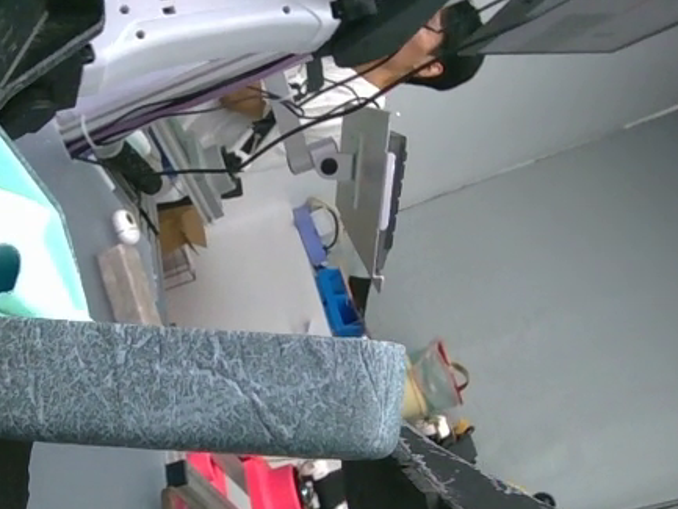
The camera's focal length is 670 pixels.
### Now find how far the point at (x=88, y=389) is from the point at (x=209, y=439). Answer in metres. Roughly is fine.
The 3D distance between the point at (x=209, y=439) and the point at (x=88, y=389) comes to 0.02 m.

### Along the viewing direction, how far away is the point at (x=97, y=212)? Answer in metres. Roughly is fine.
Along the camera's viewing axis, the point at (x=97, y=212) is 0.81 m out.

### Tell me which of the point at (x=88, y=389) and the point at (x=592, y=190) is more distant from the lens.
Of the point at (x=88, y=389) and the point at (x=592, y=190), the more distant from the viewpoint is the point at (x=592, y=190).

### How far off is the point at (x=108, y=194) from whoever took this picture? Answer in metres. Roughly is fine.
The range from the camera to the point at (x=108, y=194) is 0.88 m.

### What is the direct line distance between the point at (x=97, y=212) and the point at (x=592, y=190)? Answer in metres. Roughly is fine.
Measured point to point, the point at (x=97, y=212) and the point at (x=592, y=190) are 2.81 m apart.

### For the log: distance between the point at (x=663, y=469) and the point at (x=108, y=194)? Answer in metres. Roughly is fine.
Going straight from the point at (x=663, y=469) to the point at (x=108, y=194) covers 2.30 m.

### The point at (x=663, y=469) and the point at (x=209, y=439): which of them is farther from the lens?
Of the point at (x=663, y=469) and the point at (x=209, y=439), the more distant from the viewpoint is the point at (x=663, y=469).

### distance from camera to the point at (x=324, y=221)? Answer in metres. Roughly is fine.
The range from the camera to the point at (x=324, y=221) is 3.23 m.

